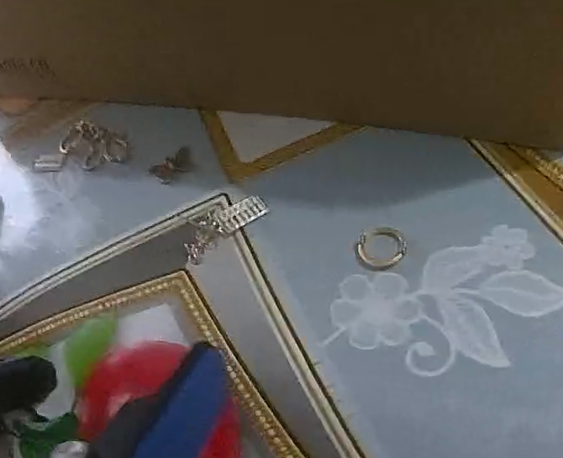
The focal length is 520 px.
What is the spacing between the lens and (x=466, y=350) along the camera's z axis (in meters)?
0.117

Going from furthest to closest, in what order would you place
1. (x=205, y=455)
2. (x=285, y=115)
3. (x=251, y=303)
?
(x=285, y=115) → (x=251, y=303) → (x=205, y=455)

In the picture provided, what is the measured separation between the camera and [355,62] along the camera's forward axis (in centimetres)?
14.1

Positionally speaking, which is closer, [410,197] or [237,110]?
[410,197]

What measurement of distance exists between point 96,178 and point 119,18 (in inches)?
2.24

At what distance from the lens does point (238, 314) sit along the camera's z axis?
0.138m

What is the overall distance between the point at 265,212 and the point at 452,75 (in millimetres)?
67

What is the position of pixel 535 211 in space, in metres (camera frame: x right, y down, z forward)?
(0.071, -0.005, 0.132)

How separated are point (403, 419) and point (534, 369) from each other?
0.111 feet

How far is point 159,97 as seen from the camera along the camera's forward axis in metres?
0.188

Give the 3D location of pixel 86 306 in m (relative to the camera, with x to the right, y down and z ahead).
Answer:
(-0.061, 0.023, 0.151)

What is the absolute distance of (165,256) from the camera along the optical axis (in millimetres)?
154

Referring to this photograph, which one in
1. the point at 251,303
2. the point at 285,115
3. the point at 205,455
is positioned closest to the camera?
the point at 205,455

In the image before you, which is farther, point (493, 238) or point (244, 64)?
point (244, 64)

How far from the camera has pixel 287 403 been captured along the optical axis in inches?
4.77

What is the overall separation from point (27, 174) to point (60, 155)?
0.056 feet

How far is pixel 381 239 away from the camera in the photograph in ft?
0.460

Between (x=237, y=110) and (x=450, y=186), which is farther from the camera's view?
(x=237, y=110)

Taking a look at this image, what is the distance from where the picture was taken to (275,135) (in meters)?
0.171

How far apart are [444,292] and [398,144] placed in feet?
0.173

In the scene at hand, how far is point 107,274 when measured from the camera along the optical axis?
6.14 inches

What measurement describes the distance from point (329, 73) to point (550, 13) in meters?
0.067

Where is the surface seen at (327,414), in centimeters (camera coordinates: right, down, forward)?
(0.9, 4.4, 11.7)
